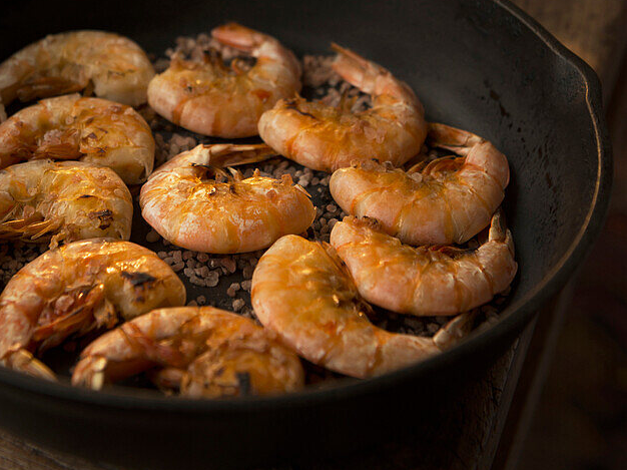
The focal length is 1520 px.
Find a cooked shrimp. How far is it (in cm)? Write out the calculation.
Position in the image: (194, 355)
Endpoints: (84, 351), (299, 362)
Apparent span = √((299 − 84)² + (362 − 351)²) = 215 px
True span ≈ 8.6 cm
Distance from the camera = focal length × true span / apparent span = 1520 × 8.6 / 215 = 60.8 cm
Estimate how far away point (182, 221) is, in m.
0.66
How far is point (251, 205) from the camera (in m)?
0.66
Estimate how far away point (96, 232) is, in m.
0.66
